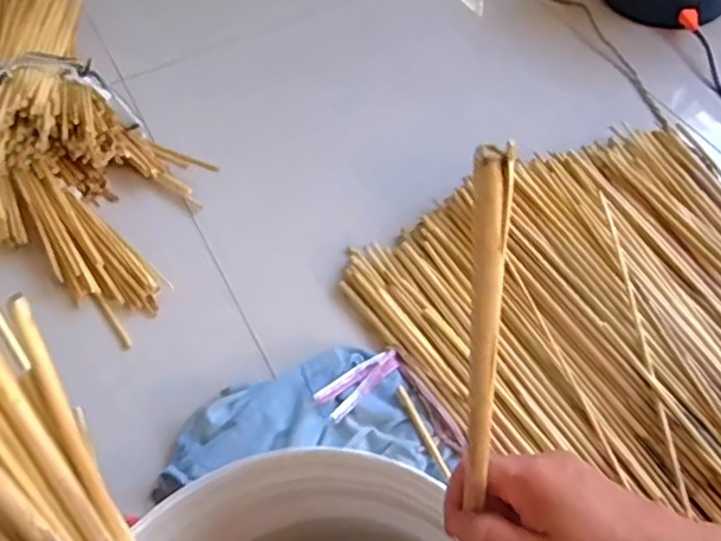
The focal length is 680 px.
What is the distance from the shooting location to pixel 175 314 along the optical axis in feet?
3.15

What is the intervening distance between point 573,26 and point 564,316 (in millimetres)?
719

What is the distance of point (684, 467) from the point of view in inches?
30.07

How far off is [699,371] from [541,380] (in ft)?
0.62

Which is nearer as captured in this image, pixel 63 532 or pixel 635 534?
pixel 635 534

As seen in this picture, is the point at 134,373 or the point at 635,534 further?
the point at 134,373

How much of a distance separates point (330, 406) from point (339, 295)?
0.17 metres

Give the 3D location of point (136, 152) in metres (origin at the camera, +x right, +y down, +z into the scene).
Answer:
(-0.351, -0.190, 1.111)

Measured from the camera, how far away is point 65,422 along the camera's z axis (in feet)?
1.31

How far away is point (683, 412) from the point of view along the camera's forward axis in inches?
30.54

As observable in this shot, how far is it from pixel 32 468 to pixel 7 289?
2.070 ft

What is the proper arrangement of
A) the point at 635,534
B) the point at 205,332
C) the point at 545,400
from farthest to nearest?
the point at 205,332
the point at 545,400
the point at 635,534

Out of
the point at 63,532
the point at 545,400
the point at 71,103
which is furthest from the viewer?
the point at 71,103

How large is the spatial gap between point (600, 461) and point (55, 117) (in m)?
0.89

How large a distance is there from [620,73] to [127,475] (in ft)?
3.42

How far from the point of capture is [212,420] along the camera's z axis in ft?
2.81

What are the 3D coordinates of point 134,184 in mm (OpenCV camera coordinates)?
(-352, -139, 1106)

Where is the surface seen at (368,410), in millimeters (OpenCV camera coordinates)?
(14, 175, 870)

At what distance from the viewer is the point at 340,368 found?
0.90 m

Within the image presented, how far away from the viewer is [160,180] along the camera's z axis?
1.11m

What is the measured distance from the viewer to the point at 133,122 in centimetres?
116.2

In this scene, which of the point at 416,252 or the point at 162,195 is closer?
the point at 416,252

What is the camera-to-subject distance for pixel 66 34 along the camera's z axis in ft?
4.14
